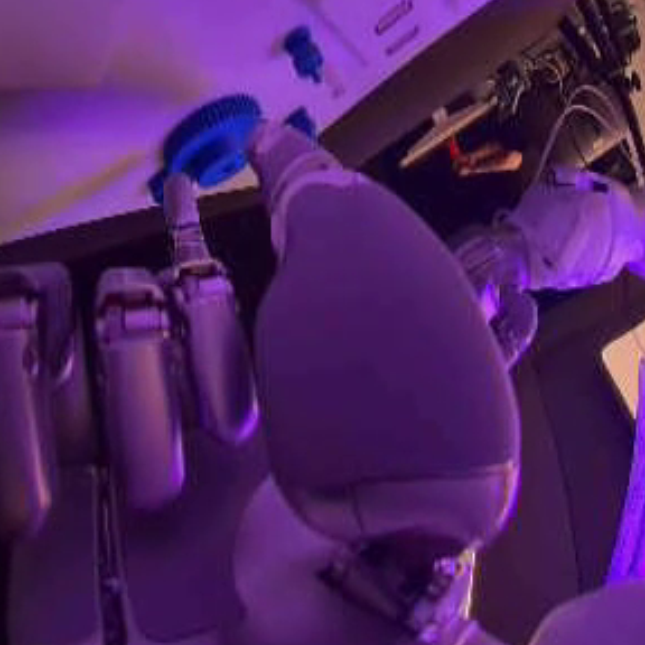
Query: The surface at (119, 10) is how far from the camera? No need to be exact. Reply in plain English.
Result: I'd estimate 46 millimetres.
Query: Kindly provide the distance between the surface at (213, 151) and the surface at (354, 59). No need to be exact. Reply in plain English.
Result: 104 millimetres or so.
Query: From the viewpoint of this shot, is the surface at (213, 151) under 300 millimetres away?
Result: yes
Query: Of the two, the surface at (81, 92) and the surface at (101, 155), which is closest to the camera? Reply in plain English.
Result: The closer one is the surface at (81, 92).
